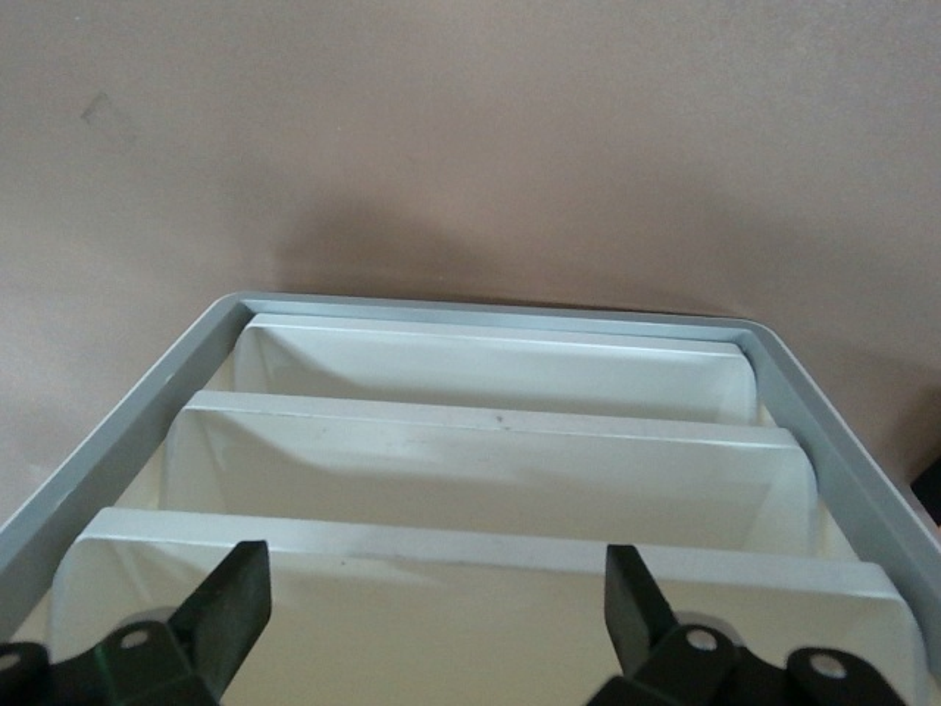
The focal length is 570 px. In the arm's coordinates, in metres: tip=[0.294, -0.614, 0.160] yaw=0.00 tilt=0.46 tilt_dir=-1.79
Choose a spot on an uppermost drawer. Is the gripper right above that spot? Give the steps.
Uppermost drawer: pixel (485, 547)
Spot straight below the gripper: (441, 560)
Error right in the picture ≈ 0.012 m
Error up in the picture ≈ 0.001 m
Picture right, in the arm's axes = (cos(yaw), sin(yaw)) = (cos(0.00), sin(0.00)) = (1.000, 0.000)
Picture up, in the arm's axes = (-sin(yaw), cos(yaw)) = (0.000, 1.000)
Move = error right × picture right + error up × picture up = 0.012 × (1.000, 0.000) + 0.001 × (0.000, 1.000) = (0.012, 0.001) m
New position = tip + move = (0.294, -0.614) + (0.012, 0.001) = (0.306, -0.613) m
Length of the move = √(0.012² + 0.001²) = 0.012 m
Lined up (within 0.02 m)? 0.012 < 0.02, so yes
